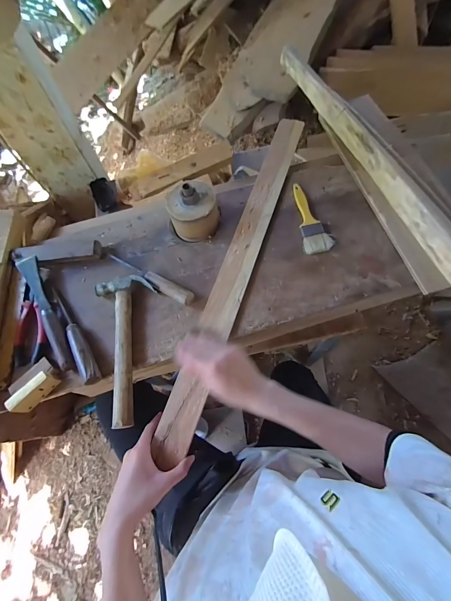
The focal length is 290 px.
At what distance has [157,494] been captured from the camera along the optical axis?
42.1cm

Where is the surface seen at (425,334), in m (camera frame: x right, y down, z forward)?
(0.843, 0.142, 1.203)

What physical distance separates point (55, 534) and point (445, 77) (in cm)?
290.4

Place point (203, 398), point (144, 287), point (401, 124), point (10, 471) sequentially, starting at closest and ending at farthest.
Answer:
point (203, 398) < point (144, 287) < point (10, 471) < point (401, 124)

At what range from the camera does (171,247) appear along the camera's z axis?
2.031 ft

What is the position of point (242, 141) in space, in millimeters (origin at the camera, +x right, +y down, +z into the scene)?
(107, -1017, 1821)

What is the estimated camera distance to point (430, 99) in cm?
161.1

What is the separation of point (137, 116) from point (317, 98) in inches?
79.01

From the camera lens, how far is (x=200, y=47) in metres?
1.962

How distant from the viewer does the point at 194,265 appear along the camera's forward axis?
23.53 inches

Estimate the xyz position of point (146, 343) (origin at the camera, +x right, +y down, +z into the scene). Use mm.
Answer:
(-153, 83, 549)

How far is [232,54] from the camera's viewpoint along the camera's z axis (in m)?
1.815

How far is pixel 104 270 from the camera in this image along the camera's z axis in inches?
24.15

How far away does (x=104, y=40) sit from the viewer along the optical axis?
1.523 meters

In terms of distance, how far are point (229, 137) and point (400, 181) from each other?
1.230 m

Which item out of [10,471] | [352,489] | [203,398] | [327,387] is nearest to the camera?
[352,489]

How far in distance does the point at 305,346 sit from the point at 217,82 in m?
1.819

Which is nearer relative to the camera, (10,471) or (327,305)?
(327,305)

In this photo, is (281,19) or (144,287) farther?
(281,19)

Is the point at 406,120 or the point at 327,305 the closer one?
the point at 327,305

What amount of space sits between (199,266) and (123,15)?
6.101 ft

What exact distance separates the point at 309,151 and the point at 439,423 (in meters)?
1.461

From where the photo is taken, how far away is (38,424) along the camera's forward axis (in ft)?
3.560
